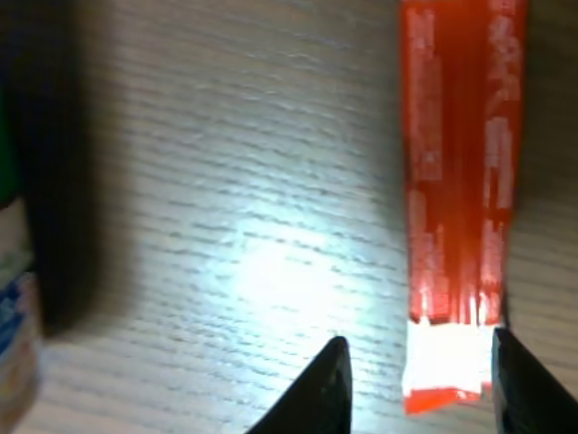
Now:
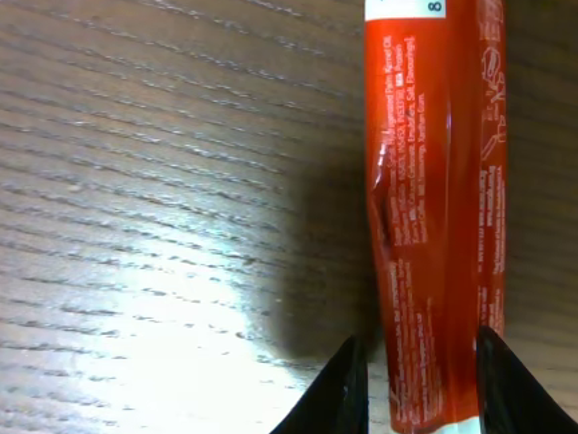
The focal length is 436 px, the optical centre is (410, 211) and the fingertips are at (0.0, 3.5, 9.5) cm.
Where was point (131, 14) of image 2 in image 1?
[235, 1]
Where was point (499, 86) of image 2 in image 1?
[509, 49]
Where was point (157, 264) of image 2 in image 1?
[257, 193]
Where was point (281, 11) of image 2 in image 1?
out of view
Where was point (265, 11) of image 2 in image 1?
out of view
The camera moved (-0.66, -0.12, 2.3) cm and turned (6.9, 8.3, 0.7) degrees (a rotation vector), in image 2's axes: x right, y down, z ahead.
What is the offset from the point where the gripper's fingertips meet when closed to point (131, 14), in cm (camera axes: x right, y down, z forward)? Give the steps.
Match in image 1: (235, 1)
Lens distortion: small
Corrected for the turn = (235, 1) rotated by (-6.9, -8.3, -0.7) degrees = (165, 53)
Disparity in y = 53 - 14 = 39 px
Pixels from centre = 53 - 211 = -158 px
Depth = (focal length * move down - pixels from centre * move ahead) / disparity = (436 * (-0.12) - (-158) * 2.3) / 39 = (-52.32 - (-363.4)) / 39 = 311.08 / 39 = 8.0 cm
Right of the camera = (x - centre x) * depth / focal length = (131 - 410) * 8.0 / 436 = -5.1 cm
Down from the camera = (y - centre y) * depth / focal length = (14 - 211) * 8.0 / 436 = -3.6 cm
Offset = (right, down, depth) - fingertips = (-5.1, -3.6, 8.0) - (0.0, 3.5, 9.5) = (-5.1, -7.1, -1.5) cm
Between the fingers? no
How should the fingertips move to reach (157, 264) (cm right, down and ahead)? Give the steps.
Match in image 1: (257, 193)
Lens distortion: small, but the shift is too small to rely on once the turn is undone
Depth by eye ≈ 9.0 cm
Right of the camera = (x - centre x) * depth / focal length = (157 - 410) * 9.0 / 436 = -5.2 cm
Down from the camera = (y - centre y) * depth / focal length = (264 - 211) * 9.0 / 436 = 1.1 cm
Offset = (right, down, depth) - fingertips = (-5.2, 1.1, 9.0) - (0.0, 3.5, 9.5) = (-5.2, -2.4, -0.5) cm
Between the fingers? no
